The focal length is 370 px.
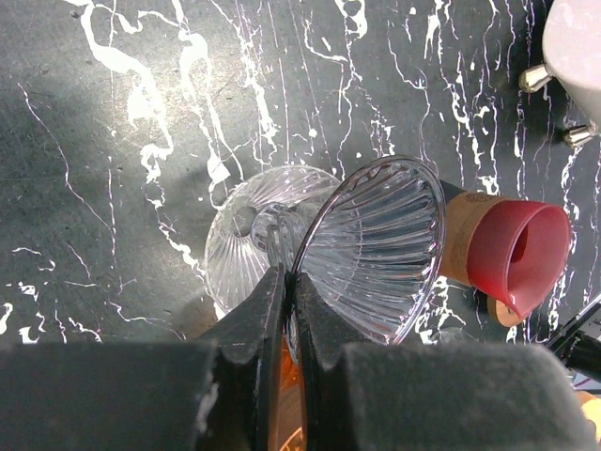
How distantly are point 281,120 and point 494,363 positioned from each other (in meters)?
0.25

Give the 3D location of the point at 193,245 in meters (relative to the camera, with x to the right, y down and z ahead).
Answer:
(-0.070, 0.012, 0.258)

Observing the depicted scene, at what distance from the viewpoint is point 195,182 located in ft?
0.81

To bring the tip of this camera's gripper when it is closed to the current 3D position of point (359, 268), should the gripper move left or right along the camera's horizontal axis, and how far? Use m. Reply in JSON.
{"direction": "right", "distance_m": 0.038}

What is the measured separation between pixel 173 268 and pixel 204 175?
0.222 ft

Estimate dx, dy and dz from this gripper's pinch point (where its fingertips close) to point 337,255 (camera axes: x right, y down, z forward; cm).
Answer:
(2.6, -0.4, 5.2)

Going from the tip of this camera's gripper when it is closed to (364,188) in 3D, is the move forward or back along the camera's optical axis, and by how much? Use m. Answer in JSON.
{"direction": "forward", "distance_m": 0.028}

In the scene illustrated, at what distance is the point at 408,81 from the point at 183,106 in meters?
0.20

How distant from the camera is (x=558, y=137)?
450mm

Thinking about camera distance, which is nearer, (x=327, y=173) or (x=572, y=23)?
(x=327, y=173)

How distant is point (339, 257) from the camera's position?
202mm

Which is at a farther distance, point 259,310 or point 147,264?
point 147,264

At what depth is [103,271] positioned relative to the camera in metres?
0.23

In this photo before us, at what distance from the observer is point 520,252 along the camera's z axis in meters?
0.27

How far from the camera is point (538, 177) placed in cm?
45.0

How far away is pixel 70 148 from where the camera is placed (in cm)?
20.9

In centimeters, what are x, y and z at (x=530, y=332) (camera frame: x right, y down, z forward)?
(34.8, 15.3, 53.7)

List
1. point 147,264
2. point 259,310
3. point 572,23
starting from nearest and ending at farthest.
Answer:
point 259,310
point 147,264
point 572,23

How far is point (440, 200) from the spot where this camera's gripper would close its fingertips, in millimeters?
89

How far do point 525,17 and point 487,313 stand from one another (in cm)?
33.7

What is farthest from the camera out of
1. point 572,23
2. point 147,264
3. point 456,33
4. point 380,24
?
point 572,23

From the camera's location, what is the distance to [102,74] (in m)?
0.21

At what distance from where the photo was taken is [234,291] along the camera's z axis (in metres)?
0.27

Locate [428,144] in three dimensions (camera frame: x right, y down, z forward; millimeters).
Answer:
(127, -79, 345)

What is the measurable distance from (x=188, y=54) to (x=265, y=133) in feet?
0.23

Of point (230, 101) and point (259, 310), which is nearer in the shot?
point (259, 310)

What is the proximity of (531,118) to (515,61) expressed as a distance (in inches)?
2.90
